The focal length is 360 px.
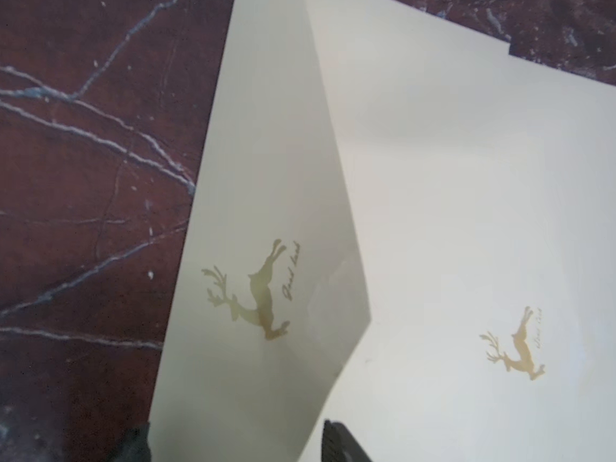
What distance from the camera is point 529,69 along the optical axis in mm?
176

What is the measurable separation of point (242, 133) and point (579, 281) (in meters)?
0.150

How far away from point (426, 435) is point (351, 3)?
0.489 ft

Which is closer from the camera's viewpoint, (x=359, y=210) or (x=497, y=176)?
(x=359, y=210)

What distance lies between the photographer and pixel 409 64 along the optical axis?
15.0 cm

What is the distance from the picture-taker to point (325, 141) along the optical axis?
5.17 inches

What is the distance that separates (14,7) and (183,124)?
5.8 cm

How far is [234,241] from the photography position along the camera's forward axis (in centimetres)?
11.3

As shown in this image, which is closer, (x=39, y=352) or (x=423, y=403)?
(x=39, y=352)

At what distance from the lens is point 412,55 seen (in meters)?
0.151

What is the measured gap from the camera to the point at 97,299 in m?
0.095

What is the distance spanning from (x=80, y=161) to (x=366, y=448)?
0.127 meters

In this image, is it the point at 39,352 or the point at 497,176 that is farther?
the point at 497,176

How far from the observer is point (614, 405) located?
176 mm

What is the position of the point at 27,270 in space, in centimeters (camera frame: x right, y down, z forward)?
(-7.9, 1.0, 8.8)

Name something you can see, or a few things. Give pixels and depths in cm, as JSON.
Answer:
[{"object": "cream envelope", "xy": [499, 225], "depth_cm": 16.0}]

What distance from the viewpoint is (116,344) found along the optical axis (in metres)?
0.096

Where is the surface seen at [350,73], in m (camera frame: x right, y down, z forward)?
(0.014, -0.054, 0.138)
